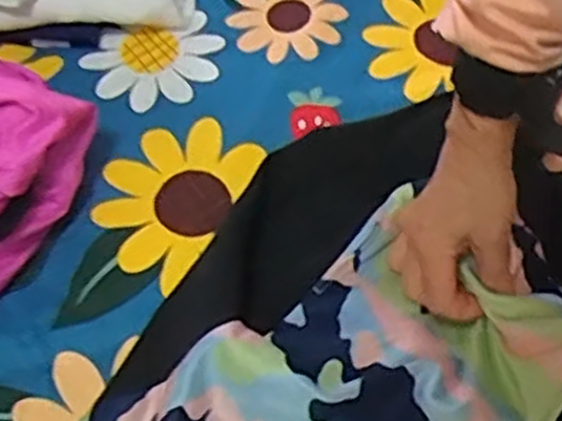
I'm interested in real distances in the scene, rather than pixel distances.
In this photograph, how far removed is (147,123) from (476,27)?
1.102 feet

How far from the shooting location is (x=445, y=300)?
53.9 centimetres

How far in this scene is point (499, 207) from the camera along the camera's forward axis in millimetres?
505

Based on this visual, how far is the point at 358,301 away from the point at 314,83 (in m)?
0.222

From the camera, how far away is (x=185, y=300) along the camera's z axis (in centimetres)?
57.8

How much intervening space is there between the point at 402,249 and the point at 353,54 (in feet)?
0.708

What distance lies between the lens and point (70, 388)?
22.67 inches

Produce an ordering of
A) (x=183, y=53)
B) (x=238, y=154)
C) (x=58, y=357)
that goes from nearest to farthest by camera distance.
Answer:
(x=58, y=357), (x=238, y=154), (x=183, y=53)

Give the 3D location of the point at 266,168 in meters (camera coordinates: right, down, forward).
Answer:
(-0.011, -0.033, 0.620)

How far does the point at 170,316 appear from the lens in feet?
1.886

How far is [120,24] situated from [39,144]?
0.674ft

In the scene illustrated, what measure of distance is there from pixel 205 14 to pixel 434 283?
36.4cm

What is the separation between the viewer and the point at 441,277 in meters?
0.533

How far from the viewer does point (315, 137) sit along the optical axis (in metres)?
0.637

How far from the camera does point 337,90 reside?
0.692 meters

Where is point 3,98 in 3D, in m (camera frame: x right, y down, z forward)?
(-0.204, -0.084, 0.593)

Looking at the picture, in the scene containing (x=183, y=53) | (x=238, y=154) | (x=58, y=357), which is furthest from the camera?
(x=183, y=53)

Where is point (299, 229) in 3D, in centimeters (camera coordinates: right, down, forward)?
(1.5, 1.4, 59.7)

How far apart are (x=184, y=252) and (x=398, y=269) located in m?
0.164

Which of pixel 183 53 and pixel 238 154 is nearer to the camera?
pixel 238 154

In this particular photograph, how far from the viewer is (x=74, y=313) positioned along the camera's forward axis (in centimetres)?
60.7

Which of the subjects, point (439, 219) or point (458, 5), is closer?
point (458, 5)

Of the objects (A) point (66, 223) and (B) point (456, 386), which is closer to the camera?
(B) point (456, 386)
